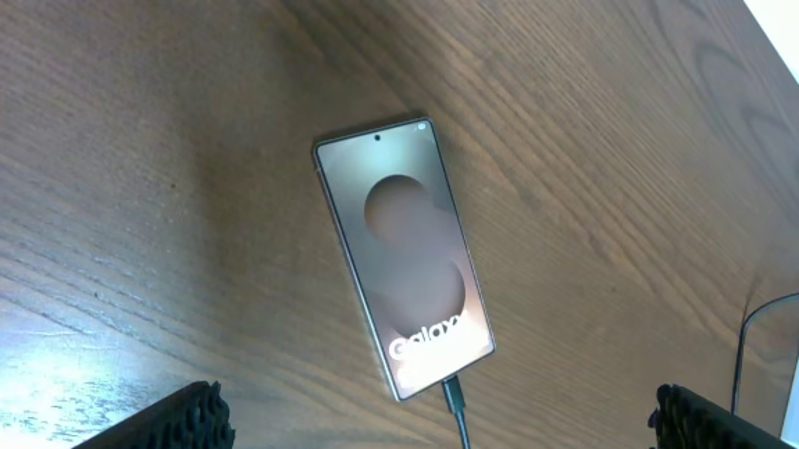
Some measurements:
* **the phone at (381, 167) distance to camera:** 0.266 meters
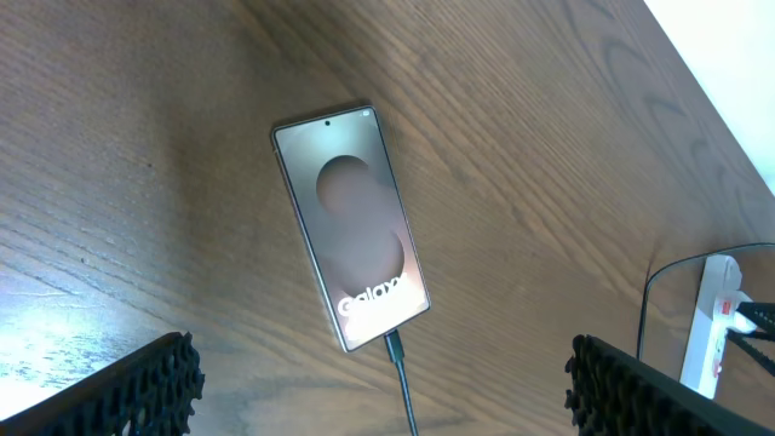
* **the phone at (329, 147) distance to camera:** 0.266 meters
